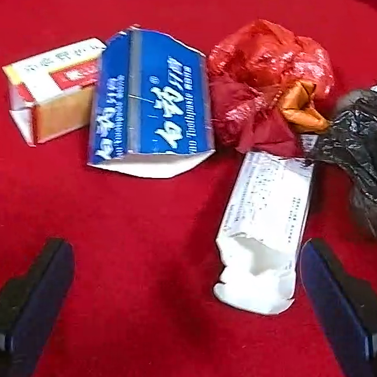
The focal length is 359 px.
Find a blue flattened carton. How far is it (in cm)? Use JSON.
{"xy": [148, 104], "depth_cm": 20.9}
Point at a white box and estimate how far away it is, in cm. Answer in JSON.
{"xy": [267, 232], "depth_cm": 17.3}
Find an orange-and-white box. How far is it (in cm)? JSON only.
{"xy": [50, 98], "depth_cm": 22.5}
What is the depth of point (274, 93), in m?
0.24
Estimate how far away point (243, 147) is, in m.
0.22
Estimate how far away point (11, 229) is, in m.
0.20
